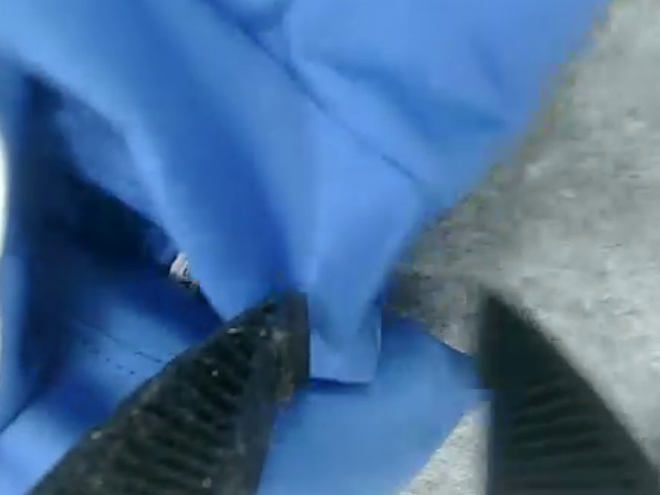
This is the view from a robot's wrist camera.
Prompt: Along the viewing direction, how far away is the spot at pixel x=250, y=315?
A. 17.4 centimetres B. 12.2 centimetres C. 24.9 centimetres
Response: B. 12.2 centimetres

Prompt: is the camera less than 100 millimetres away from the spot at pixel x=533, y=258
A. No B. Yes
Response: A. No

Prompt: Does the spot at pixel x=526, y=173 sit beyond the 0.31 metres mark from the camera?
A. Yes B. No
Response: B. No

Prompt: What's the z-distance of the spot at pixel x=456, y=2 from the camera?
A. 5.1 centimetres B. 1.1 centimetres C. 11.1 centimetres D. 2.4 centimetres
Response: C. 11.1 centimetres

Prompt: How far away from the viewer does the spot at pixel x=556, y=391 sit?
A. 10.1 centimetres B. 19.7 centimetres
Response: A. 10.1 centimetres

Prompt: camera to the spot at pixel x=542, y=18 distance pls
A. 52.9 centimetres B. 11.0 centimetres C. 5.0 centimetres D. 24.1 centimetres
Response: B. 11.0 centimetres

